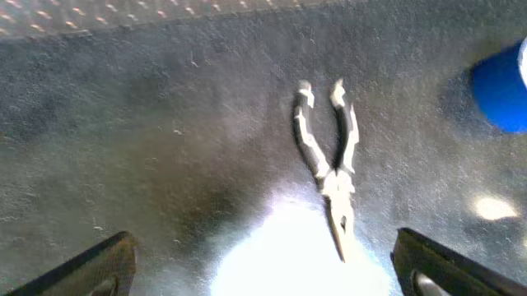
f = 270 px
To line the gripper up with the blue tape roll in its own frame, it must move 24 mm up.
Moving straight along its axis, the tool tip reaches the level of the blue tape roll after 215 mm.
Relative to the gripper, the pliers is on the right.
